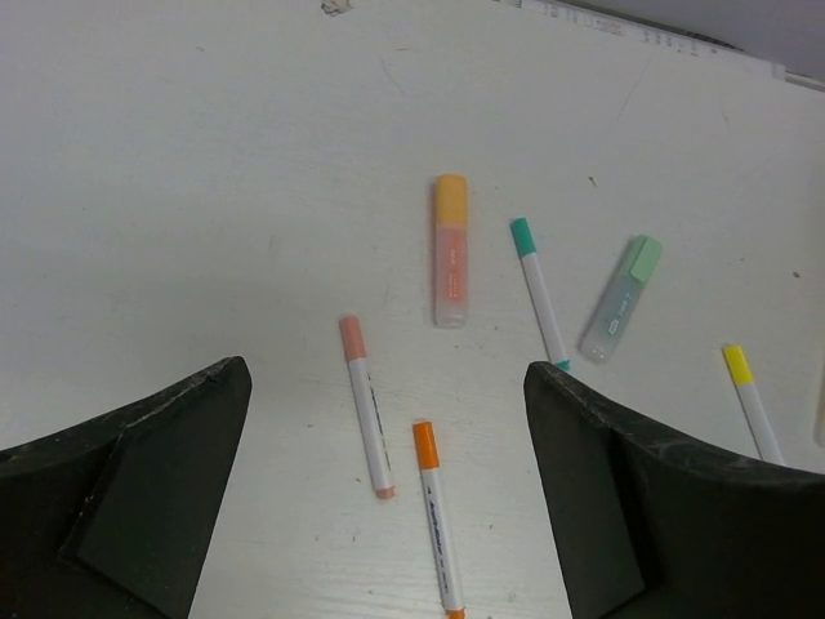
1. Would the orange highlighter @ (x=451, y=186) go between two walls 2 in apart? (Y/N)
Y
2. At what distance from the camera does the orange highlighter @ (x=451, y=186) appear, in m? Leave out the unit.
0.383
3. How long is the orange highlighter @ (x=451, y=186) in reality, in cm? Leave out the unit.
11.7
